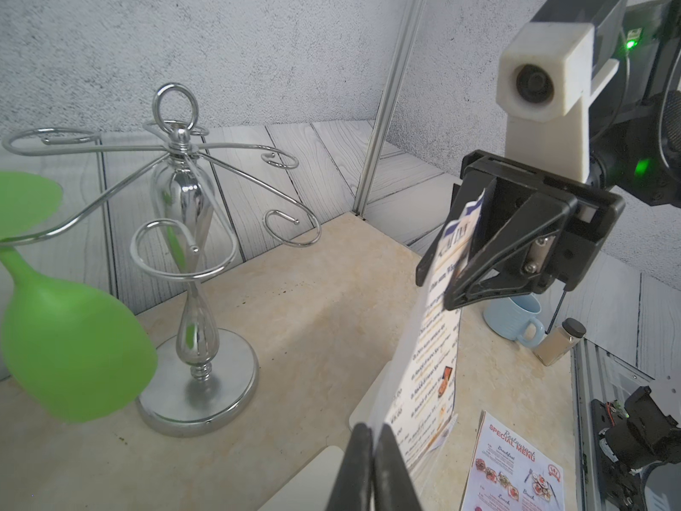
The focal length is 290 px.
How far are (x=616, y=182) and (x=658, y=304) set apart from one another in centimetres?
64.5

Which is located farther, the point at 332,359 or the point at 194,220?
the point at 332,359

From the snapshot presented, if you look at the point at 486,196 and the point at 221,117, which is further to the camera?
the point at 221,117

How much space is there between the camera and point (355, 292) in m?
0.621

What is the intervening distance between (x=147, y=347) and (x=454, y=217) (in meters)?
0.285

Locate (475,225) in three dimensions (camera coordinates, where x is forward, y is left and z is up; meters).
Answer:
(0.162, -0.079, 0.016)

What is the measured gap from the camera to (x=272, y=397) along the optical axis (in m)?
0.413

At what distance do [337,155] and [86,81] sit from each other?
1.618ft

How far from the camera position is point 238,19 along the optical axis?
407 millimetres

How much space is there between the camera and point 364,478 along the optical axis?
0.066 m

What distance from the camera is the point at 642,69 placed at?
0.162 meters

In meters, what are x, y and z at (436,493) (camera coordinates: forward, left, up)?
(0.357, -0.129, -0.299)

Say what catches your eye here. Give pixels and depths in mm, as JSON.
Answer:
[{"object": "blue mug", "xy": [514, 316], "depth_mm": 589}, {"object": "spice jar", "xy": [560, 341], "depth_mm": 552}]

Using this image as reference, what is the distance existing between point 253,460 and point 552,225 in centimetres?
39.2

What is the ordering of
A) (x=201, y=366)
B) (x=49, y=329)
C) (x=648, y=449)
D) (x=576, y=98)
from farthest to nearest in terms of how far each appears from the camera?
(x=648, y=449), (x=201, y=366), (x=49, y=329), (x=576, y=98)

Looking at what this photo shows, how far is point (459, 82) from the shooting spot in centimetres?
68.5

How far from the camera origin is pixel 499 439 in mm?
433

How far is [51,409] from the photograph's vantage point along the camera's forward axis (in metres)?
0.232
